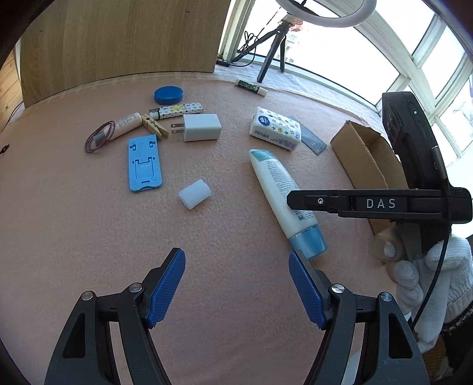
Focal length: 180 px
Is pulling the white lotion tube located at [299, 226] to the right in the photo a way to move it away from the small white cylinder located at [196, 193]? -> yes
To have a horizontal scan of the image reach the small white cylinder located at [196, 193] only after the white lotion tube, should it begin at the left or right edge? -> right
